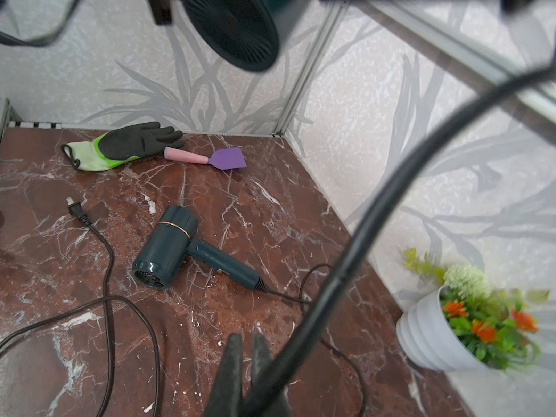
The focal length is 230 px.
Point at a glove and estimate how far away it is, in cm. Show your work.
Position in the image: (128, 144)
Edge pixels: (69, 161), (179, 130)
Apparent size = sqrt((179 - 69)^2 + (161 - 130)^2) = 114 px
Physical size: about 23.8 cm
Distance from the camera = focal length * physical size / apparent size = 230 * 23.8 / 114 = 48.0 cm
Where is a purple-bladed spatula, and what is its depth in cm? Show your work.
Position in the image: (227, 158)
Edge pixels: (165, 158), (244, 158)
Apparent size = 244 - 165 = 79 px
Physical size: about 19.5 cm
Distance from the camera = focal length * physical size / apparent size = 230 * 19.5 / 79 = 56.8 cm
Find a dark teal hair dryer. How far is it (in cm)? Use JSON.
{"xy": [172, 242], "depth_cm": 36.5}
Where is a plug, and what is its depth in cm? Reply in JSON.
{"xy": [76, 212], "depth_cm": 38.4}
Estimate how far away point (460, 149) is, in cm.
43.9
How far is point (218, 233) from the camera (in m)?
0.476
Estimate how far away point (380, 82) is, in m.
0.545
